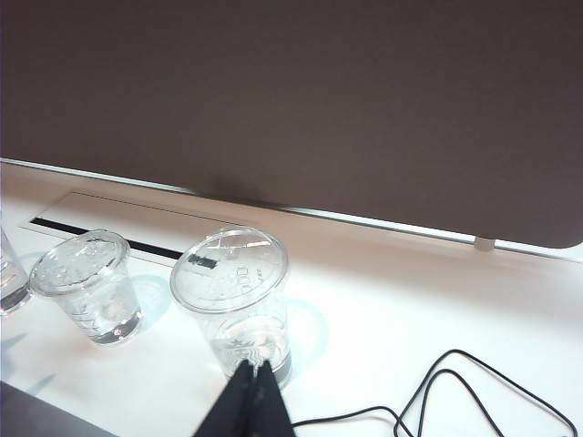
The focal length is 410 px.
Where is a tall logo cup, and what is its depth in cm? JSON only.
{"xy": [234, 306], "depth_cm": 30.2}
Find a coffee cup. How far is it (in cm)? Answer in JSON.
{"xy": [89, 296], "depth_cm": 41.1}
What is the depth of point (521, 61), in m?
0.363
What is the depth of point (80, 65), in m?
0.599
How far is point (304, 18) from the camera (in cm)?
42.1
